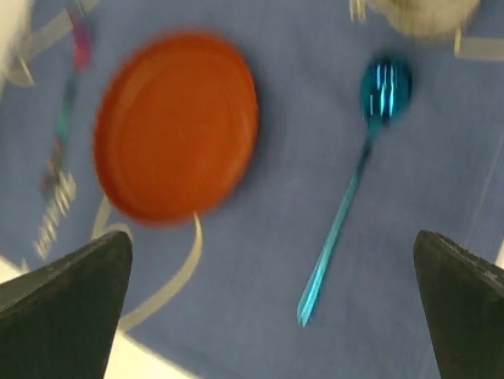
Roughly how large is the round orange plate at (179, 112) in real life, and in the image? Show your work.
Real size ~ 17.3 cm
Opposite edges: (175, 34), (175, 222)
Size in pixels = 222 - 34 = 188 px
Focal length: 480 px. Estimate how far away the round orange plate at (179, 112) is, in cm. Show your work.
Depth = focal length * real size / size in pixels = 480 * 17.3 / 188 = 44.2 cm
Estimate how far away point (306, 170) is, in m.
0.38
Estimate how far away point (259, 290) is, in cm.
38.0
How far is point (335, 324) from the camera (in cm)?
35.2
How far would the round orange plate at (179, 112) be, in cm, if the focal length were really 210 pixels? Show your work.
Depth = focal length * real size / size in pixels = 210 * 17.3 / 188 = 19.3 cm
